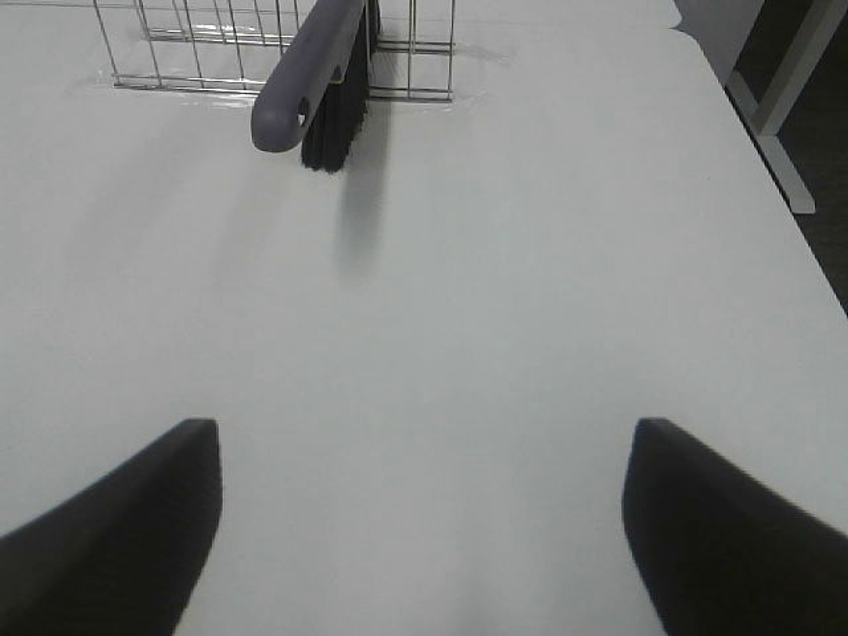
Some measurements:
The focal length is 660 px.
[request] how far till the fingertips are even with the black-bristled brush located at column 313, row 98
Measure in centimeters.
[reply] Around 30 cm to go.
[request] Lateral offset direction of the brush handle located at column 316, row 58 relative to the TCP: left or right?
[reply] Left for the brush handle located at column 316, row 58.
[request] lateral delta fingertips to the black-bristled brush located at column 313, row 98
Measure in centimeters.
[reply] Approximately 6 cm to the left.
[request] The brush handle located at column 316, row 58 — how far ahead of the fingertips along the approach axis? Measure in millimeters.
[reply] Roughly 317 mm.
